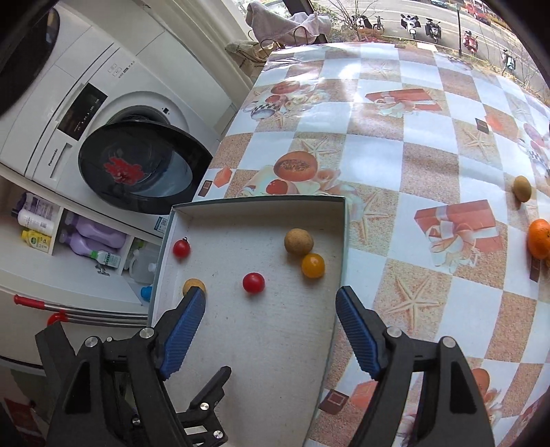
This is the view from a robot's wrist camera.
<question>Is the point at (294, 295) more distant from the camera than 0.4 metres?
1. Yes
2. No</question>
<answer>2.</answer>
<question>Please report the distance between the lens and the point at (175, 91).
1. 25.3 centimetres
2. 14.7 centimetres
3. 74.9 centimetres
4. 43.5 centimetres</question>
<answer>3.</answer>
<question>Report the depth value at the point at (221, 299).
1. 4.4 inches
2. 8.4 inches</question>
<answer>2.</answer>
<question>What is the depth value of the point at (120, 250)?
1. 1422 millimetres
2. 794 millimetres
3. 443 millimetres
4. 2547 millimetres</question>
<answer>2.</answer>
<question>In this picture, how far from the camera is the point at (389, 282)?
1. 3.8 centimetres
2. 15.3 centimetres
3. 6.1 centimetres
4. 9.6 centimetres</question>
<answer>2.</answer>
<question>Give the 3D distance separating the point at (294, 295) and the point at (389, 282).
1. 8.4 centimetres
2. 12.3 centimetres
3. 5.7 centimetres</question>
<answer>1.</answer>
